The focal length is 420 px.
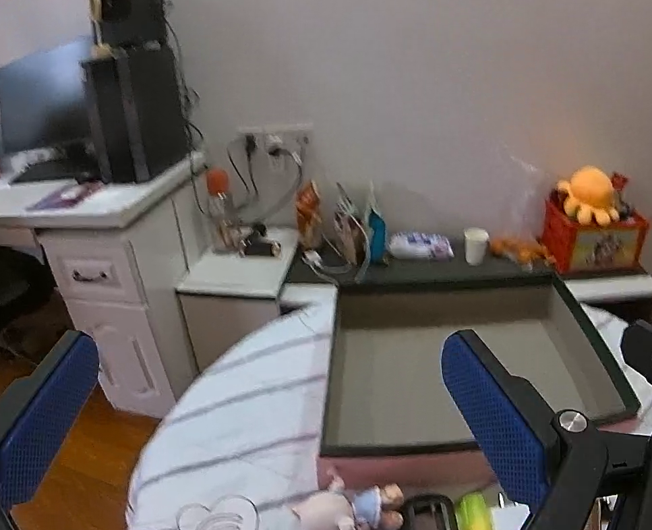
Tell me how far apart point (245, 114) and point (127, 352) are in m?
0.828

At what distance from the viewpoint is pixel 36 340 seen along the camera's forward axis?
148.0 cm

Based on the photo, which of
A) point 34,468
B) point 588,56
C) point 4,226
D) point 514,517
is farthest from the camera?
point 588,56

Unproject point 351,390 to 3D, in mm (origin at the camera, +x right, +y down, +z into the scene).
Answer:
(28, 128, 410)

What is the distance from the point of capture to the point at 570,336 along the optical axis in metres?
0.414

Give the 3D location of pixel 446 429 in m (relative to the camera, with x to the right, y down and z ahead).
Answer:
(0.114, 0.154, 0.356)

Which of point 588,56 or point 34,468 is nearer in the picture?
point 34,468

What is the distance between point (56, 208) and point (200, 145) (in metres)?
0.560

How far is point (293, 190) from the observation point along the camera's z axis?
1.344 meters

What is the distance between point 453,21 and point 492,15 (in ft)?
0.429

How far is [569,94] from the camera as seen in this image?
42.75 inches

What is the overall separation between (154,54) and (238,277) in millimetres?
691

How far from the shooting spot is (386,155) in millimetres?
1265

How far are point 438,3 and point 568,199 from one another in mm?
704

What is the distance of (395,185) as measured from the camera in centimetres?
130.3

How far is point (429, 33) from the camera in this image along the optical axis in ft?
3.517

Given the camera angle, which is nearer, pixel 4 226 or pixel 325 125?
pixel 4 226

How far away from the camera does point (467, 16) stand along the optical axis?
3.380 feet

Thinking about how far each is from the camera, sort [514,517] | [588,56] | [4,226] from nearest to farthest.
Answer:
[514,517] → [4,226] → [588,56]

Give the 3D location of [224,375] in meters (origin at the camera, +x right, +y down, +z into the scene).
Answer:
(-0.107, 0.123, 0.436)

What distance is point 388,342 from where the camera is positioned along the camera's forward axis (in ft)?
1.544

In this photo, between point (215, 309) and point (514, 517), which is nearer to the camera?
point (514, 517)

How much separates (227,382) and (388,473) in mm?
204
